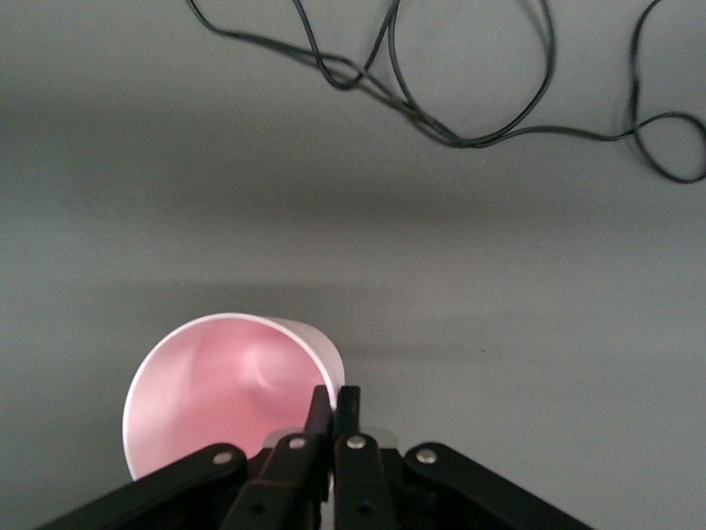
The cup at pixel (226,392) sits 20 cm from the camera.
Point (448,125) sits 34 cm from the camera.
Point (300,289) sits 34 cm from the camera.
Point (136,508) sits 9 cm from the camera.
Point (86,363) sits 35 cm from the camera.
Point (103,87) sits 33 cm from the camera.
